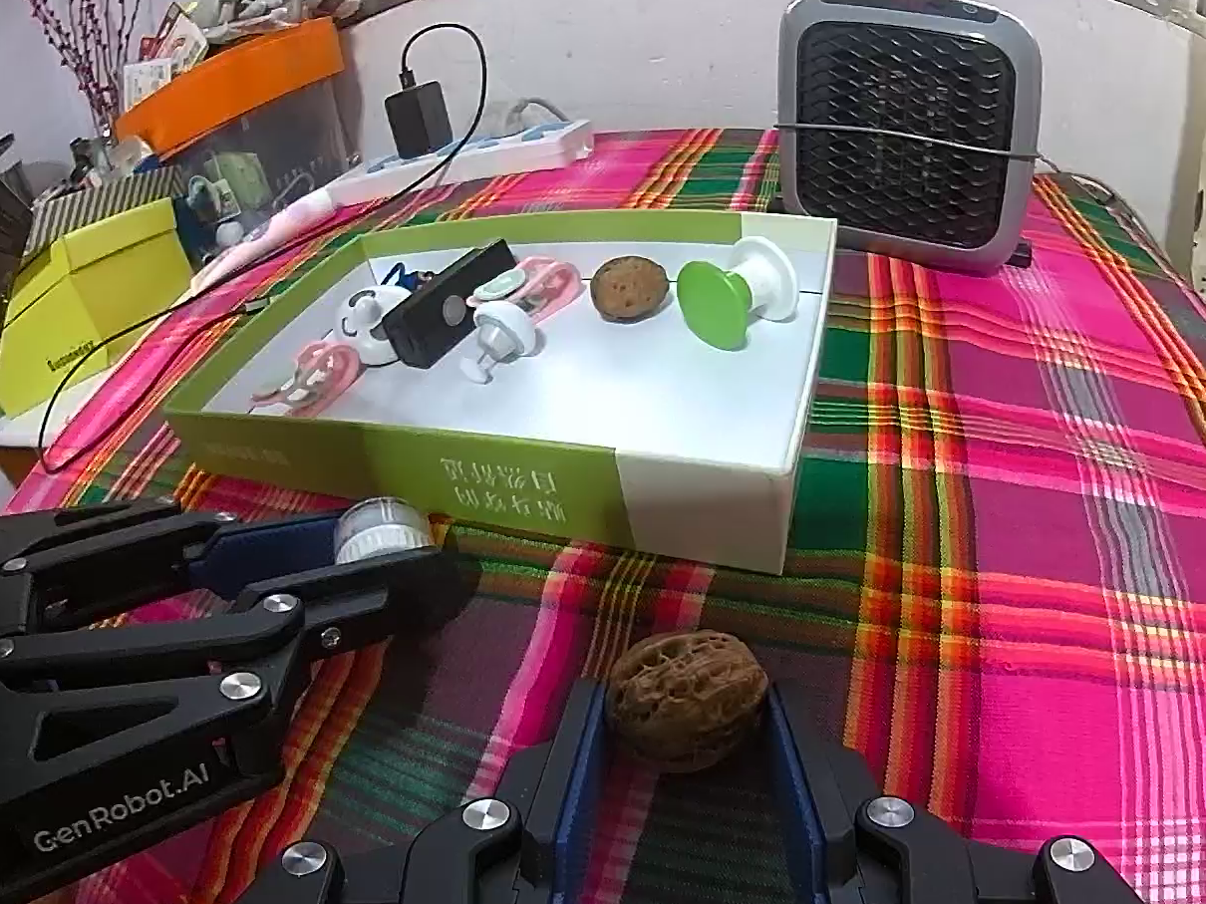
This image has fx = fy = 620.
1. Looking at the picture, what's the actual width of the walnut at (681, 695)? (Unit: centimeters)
around 3 centimetres
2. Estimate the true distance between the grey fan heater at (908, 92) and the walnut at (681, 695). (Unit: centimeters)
around 24 centimetres
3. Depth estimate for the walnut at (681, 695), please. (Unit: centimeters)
around 11 centimetres
